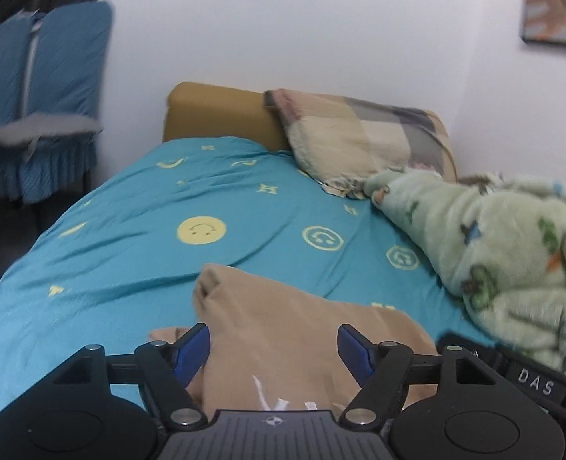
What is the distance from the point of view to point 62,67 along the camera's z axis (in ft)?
2.592

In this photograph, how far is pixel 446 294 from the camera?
449mm

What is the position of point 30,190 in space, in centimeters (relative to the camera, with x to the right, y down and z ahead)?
(-72.0, -13.7, 62.2)

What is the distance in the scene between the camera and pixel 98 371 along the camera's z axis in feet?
0.221

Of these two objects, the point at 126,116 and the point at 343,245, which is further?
the point at 126,116

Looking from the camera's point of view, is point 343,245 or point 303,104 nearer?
point 343,245

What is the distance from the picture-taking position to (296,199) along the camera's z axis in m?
0.612

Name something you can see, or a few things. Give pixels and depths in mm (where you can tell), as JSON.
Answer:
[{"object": "pale green fleece blanket", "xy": [504, 251], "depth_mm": 365}, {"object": "tan garment", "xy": [288, 331]}, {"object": "mustard headboard", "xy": [216, 111], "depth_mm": 888}, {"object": "plaid pillow", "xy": [364, 139], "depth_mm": 828}, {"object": "teal bed sheet", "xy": [120, 251], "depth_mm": 323}, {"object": "blue-covered chair", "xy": [40, 99]}]

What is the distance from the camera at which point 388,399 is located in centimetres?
6.3

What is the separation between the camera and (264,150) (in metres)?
0.887

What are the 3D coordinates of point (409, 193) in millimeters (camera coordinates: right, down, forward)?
(265, -80, 585)

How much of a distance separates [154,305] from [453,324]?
408mm

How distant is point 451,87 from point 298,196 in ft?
3.151

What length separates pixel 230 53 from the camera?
922 millimetres

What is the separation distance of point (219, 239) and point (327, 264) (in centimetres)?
15.4

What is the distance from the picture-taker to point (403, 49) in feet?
3.096

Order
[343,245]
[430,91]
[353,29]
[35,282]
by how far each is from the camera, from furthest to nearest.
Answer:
[430,91], [353,29], [343,245], [35,282]

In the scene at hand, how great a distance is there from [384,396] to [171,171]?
582 millimetres
